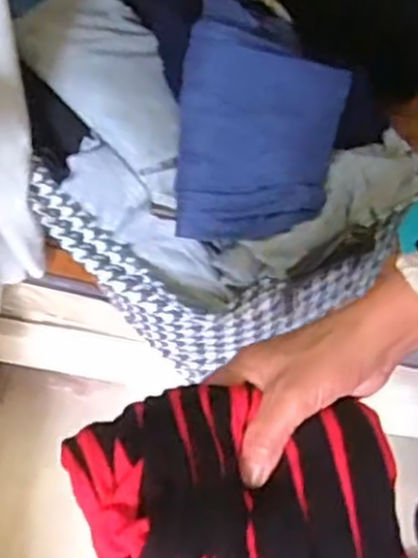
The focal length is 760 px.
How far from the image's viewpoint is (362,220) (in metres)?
0.75

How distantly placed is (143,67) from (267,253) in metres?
0.24

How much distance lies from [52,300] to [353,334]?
604 millimetres

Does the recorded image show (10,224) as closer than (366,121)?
Yes

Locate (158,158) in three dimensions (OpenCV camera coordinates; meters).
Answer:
(-0.050, -0.118, 0.724)

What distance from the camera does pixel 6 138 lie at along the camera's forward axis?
2.413 feet

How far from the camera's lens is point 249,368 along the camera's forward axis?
50.4 cm

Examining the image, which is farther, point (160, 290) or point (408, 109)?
point (408, 109)

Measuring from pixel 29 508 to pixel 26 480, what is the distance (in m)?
0.04

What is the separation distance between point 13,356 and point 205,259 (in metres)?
0.59

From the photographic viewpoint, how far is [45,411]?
1.37 metres

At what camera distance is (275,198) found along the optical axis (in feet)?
2.27

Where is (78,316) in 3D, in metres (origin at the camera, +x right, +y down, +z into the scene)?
(-0.177, 0.048, 1.044)

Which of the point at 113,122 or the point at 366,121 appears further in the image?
the point at 366,121

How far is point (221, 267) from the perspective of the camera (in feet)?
2.36

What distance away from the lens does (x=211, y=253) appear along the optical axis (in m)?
0.72

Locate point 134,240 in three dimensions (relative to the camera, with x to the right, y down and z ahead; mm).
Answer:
(-72, -39, 732)

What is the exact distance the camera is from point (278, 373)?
0.49 meters

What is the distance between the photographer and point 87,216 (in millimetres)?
752

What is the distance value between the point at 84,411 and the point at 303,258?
0.75 metres

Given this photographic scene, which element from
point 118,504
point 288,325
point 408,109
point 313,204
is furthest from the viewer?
point 408,109

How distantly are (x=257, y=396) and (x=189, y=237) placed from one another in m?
0.25

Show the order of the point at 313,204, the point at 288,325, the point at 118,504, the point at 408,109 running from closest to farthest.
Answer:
1. the point at 118,504
2. the point at 313,204
3. the point at 288,325
4. the point at 408,109
